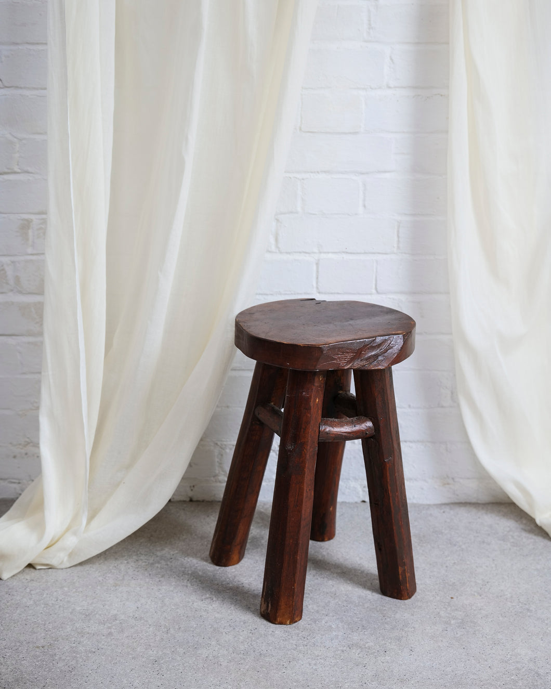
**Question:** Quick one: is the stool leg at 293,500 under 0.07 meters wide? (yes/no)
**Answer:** yes

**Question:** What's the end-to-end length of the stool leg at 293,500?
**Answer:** 0.39 meters

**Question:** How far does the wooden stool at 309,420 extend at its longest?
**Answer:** 0.51 meters

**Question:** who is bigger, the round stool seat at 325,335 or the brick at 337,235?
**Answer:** the round stool seat

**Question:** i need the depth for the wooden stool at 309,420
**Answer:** 1.50 meters

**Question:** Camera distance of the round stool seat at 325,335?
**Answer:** 1.50 meters

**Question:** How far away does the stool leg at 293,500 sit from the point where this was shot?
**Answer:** 1.51 meters

